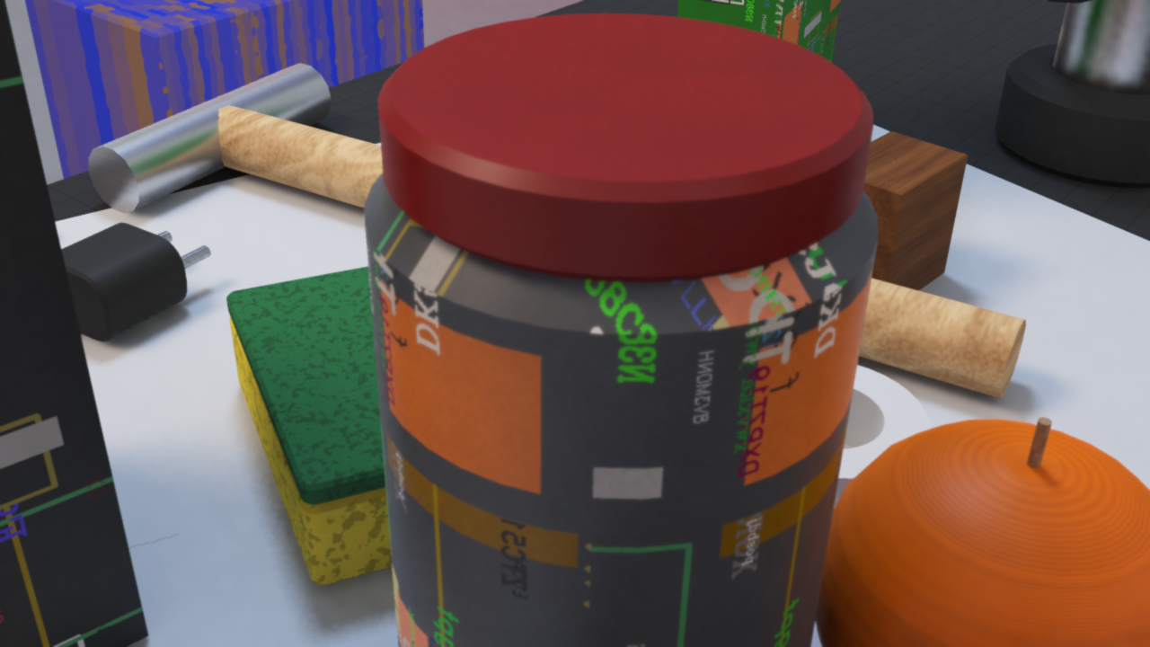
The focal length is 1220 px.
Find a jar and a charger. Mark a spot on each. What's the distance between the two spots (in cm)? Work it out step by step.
Jar: pixel (615, 331), depth ≈ 16.4 cm
Charger: pixel (125, 278), depth ≈ 38.3 cm
Difference in the image plane ≈ 14.7 cm
Depth difference = 38.3 - 16.4 = 21.9 cm
Distance = √(difference in the image plane² + depth difference²) = √(14.7² + 21.9²) = 26.4 cm
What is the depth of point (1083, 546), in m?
0.218
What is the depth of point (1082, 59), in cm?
50.5
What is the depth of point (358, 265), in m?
0.436
